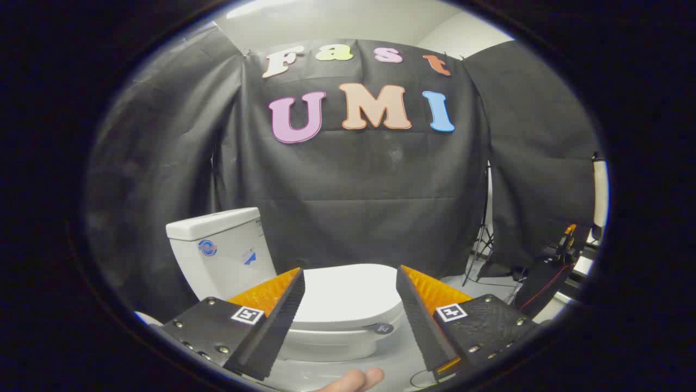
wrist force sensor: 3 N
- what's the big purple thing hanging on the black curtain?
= It's a letter U.
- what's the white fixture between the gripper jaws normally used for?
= going to the bathroom
- What depth would a depth sensor at the camera report for the tank at (218, 244), in cm?
= 33.9
- What's the extra depth of point (346, 97) beyond point (199, 197), in cm?
= 20.9
- Does the gap between the lens and point (308, 154) exceed 130 centimetres? (Y/N)
= N
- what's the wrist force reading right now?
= The wrist force sensor reads 3 N.
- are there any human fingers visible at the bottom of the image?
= Yes, a couple of fingertips show at the bottom edge.
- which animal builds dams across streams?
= the beaver
